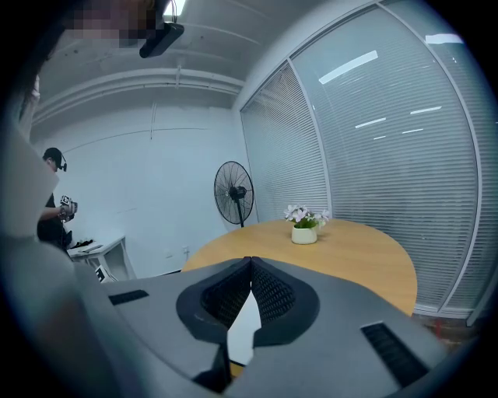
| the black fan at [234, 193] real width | 0.5 m. |
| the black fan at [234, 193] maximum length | 0.8 m. |
